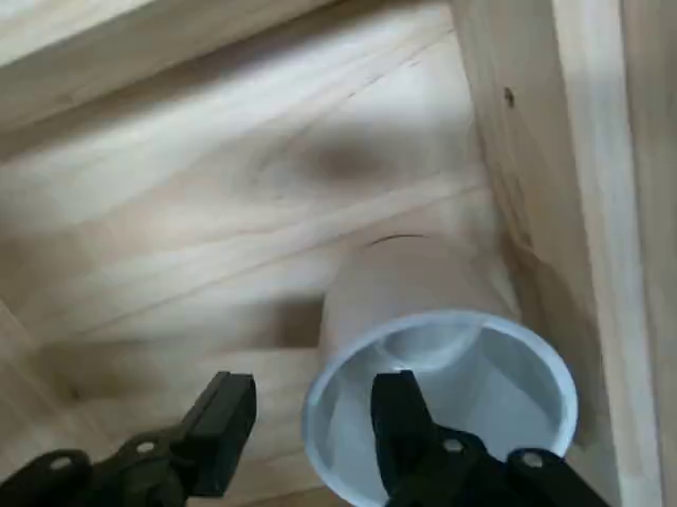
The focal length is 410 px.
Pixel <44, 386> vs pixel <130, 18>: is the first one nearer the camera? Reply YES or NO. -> NO
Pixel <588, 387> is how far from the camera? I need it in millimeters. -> 156 mm
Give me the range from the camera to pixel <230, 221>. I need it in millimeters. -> 204 mm
